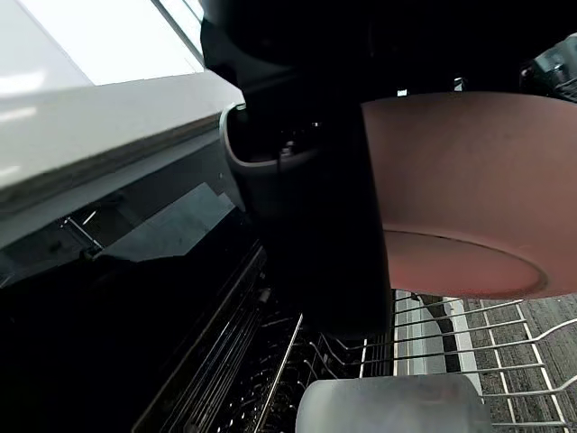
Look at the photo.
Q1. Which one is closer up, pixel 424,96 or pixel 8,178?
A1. pixel 424,96

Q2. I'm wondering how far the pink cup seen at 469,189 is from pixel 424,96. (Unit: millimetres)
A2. 25 millimeters

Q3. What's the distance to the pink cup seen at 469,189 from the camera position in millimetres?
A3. 67 millimeters

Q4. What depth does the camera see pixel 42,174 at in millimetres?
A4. 137 millimeters

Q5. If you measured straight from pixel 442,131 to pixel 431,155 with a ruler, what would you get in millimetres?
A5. 6 millimeters

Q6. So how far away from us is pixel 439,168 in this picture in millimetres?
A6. 66 millimeters

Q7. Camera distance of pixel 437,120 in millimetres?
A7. 65 millimeters

